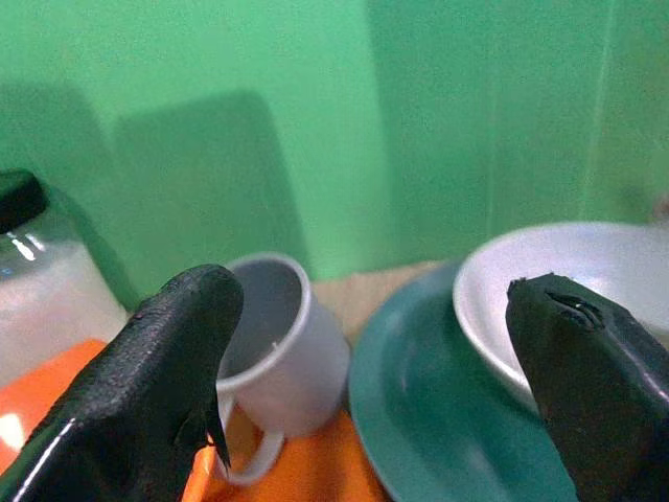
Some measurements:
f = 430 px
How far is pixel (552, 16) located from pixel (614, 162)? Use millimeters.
131 millimeters
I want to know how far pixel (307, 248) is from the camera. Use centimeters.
37.8 centimeters
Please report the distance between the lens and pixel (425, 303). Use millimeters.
294 millimeters
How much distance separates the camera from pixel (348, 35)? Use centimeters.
29.2 centimeters
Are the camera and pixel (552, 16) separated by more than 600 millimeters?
nope
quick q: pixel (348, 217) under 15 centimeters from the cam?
nope
